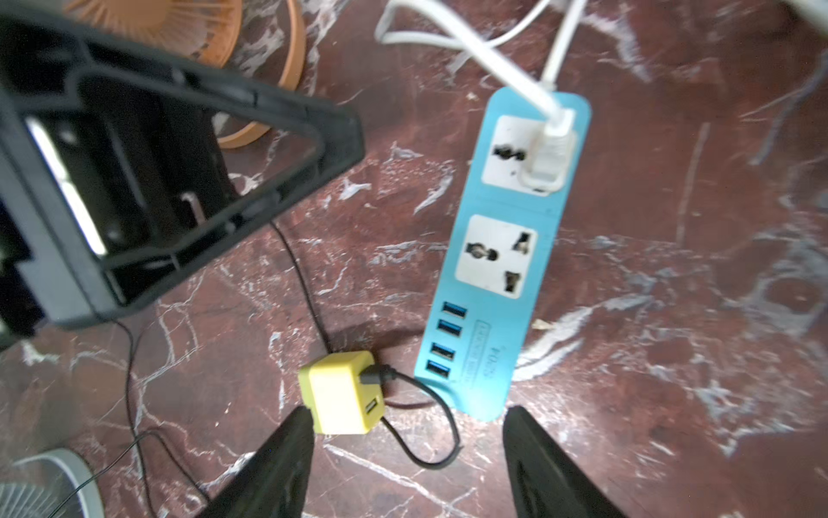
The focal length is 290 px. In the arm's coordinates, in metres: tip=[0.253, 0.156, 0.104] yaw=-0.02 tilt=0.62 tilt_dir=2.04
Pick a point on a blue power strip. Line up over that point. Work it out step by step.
Blue power strip: at (478, 320)
Spot straight below the gripper: (446, 367)
Gap right in the picture ≈ 0.018 m
Gap up in the picture ≈ 0.023 m
Picture right, in the arm's axes = (cos(yaw), sin(yaw)) = (cos(-0.02), sin(-0.02)) = (1.000, -0.020)
Picture up, in the arm's axes = (-sin(yaw), cos(yaw)) = (0.020, 1.000)
Move = gap right × picture right + gap up × picture up = 0.018 × (1.000, -0.020) + 0.023 × (0.020, 1.000) = (0.018, 0.023) m
Goal = tip + move = (0.253, 0.156) + (0.018, 0.023) = (0.271, 0.179) m
Length of the move = √(0.018² + 0.023²) = 0.029 m
Lined up already (within 0.02 m)? 0.029 ≥ 0.02, so no
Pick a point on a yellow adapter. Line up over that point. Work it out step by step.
Yellow adapter: at (346, 405)
Spot straight below the gripper: (446, 367)
Gap right in the picture ≈ -0.059 m
Gap up in the picture ≈ -0.026 m
Picture right, in the arm's axes = (cos(yaw), sin(yaw)) = (cos(-0.02), sin(-0.02)) = (1.000, -0.020)
Picture up, in the arm's axes = (-sin(yaw), cos(yaw)) = (0.020, 1.000)
Move = gap right × picture right + gap up × picture up = -0.059 × (1.000, -0.020) + (-0.026) × (0.020, 1.000) = (-0.060, -0.025) m
Goal = tip + move = (0.253, 0.156) + (-0.060, -0.025) = (0.193, 0.131) m
Length of the move = √((-0.060)² + (-0.025)²) = 0.065 m
Lined up already (within 0.02 m)? 0.065 ≥ 0.02, so no
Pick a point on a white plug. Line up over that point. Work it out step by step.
White plug: at (544, 171)
Spot straight below the gripper: (446, 367)
Gap right in the picture ≈ 0.048 m
Gap up in the picture ≈ 0.091 m
Picture right, in the arm's axes = (cos(yaw), sin(yaw)) = (cos(-0.02), sin(-0.02)) = (1.000, -0.020)
Picture up, in the arm's axes = (-sin(yaw), cos(yaw)) = (0.020, 1.000)
Move = gap right × picture right + gap up × picture up = 0.048 × (1.000, -0.020) + 0.091 × (0.020, 1.000) = (0.050, 0.090) m
Goal = tip + move = (0.253, 0.156) + (0.050, 0.090) = (0.303, 0.246) m
Length of the move = √(0.050² + 0.090²) = 0.103 m
Lined up already (within 0.02 m)? 0.103 ≥ 0.02, so no
